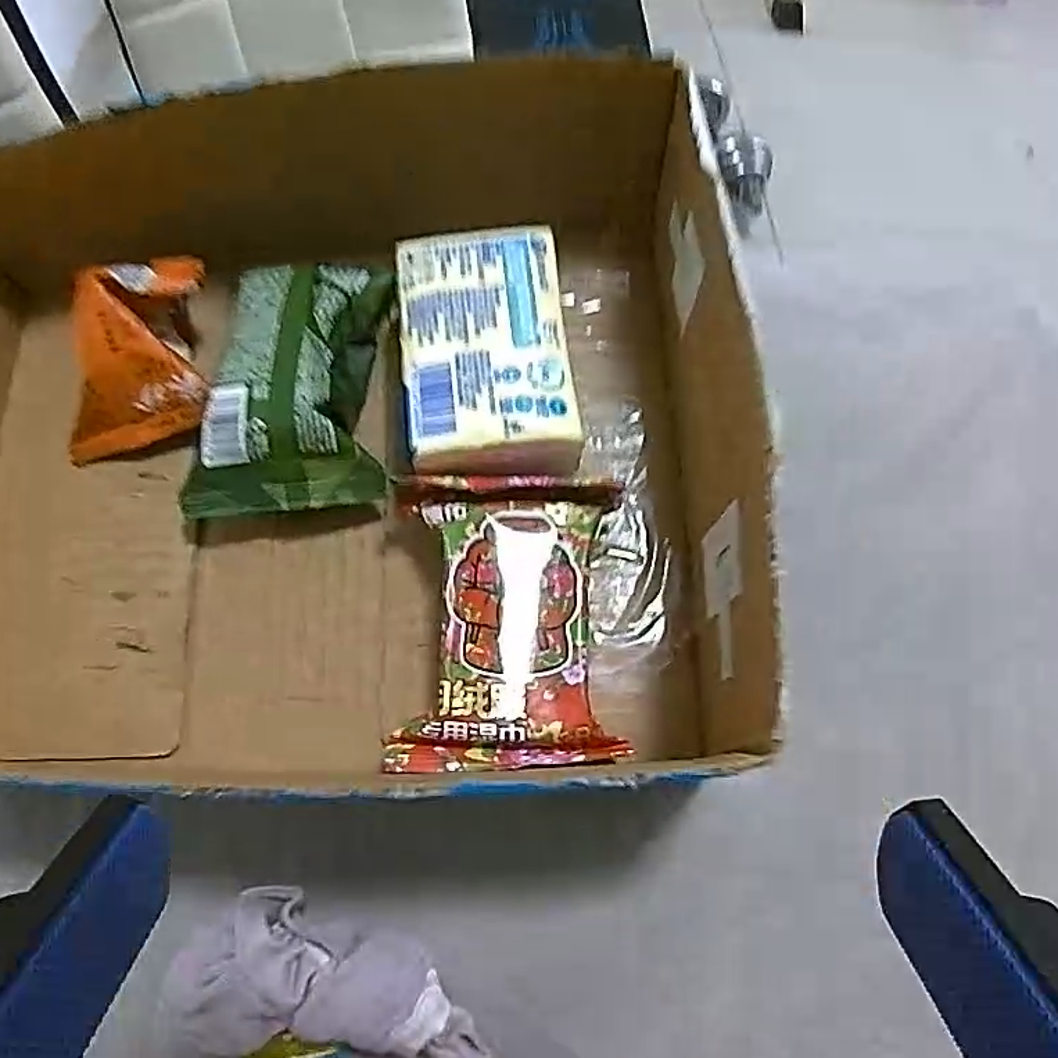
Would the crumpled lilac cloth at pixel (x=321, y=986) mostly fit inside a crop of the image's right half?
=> no
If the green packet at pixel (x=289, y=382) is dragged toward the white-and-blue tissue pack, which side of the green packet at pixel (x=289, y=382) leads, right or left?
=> right
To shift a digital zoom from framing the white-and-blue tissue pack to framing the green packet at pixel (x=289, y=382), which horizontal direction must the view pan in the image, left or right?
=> left
